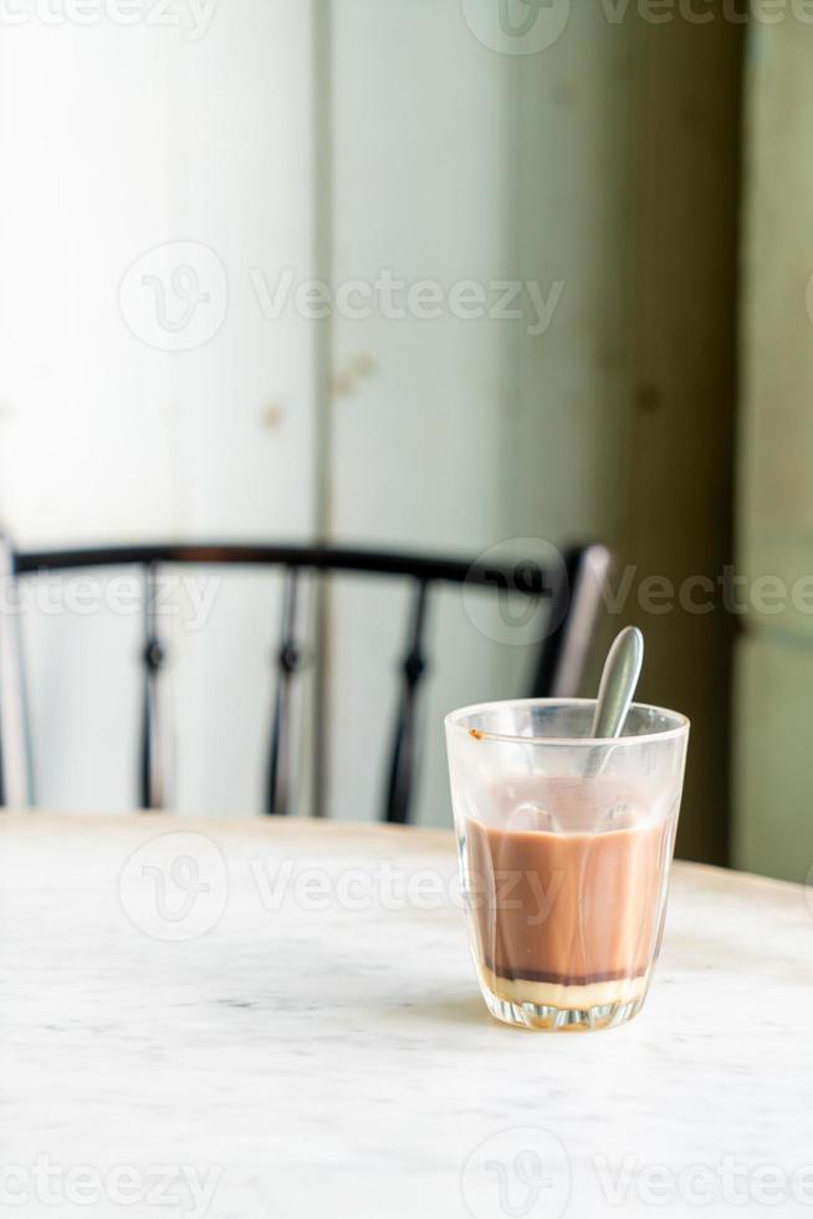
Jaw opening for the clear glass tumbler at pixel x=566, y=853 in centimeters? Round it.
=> 6 centimeters.
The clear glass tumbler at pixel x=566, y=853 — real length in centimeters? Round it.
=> 10 centimeters.
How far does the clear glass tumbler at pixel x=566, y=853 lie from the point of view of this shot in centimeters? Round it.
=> 65 centimeters.
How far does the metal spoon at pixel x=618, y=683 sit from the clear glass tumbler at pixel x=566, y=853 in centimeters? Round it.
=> 6 centimeters.
